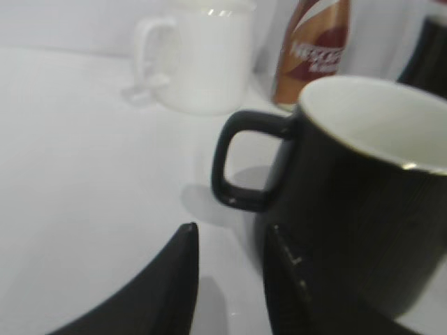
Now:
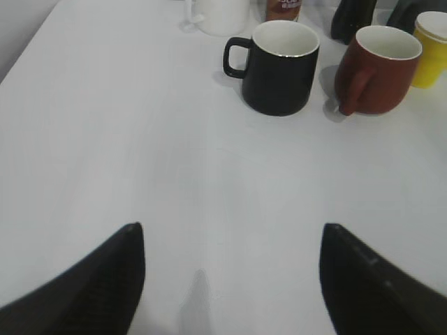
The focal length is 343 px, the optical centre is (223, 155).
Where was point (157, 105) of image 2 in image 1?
[9, 296]
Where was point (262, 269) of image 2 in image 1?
out of view
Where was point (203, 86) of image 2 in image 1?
[158, 224]
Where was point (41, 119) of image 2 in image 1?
out of view
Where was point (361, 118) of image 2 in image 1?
out of view
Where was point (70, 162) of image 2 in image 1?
out of view
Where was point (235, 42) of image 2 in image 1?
[248, 124]
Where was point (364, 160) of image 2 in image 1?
out of view
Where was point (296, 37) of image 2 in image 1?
[397, 118]
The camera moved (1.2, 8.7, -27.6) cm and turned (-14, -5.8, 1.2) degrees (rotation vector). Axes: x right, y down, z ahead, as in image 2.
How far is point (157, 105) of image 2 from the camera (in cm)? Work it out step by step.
In image 1: (9, 296)
Lens distortion: small
With the camera's turn undone = (9, 296) rotated by (14, 5.8, -1.2) degrees = (68, 204)
Shift in y = 204 - 105 = 99 px
Pixels from centre = 204 - 155 = 49 px
Depth = (focal length · move down - pixels from centre · move ahead) / shift = (343 · 8.7 - 49 · (-27.6)) / 99 = (2984.1 - (-1352.4)) / 99 = 4336.5 / 99 = 43.8 cm
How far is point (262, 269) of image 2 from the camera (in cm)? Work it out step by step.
In image 1: out of view, so can't triangulate
Depth by eye ≈ 29.8 cm
